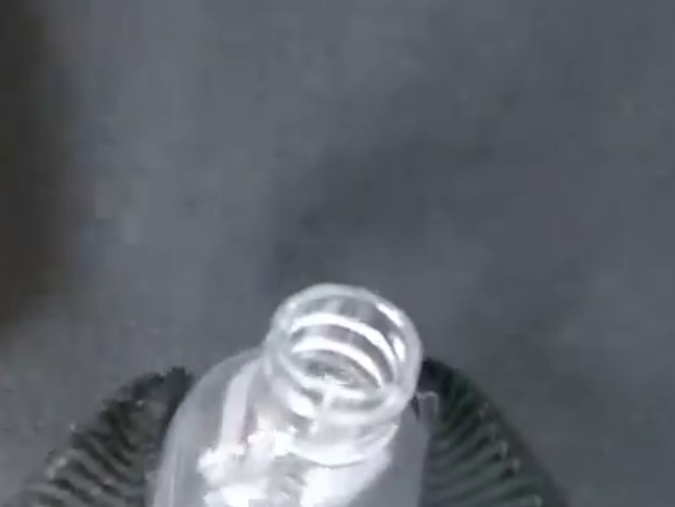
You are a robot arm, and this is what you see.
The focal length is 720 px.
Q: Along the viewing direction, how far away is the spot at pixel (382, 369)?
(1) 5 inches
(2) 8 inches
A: (1) 5 inches
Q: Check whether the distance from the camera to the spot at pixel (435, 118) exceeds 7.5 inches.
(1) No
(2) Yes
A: (1) No
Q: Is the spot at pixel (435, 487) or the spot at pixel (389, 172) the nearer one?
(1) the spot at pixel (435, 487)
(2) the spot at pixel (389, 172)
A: (1) the spot at pixel (435, 487)
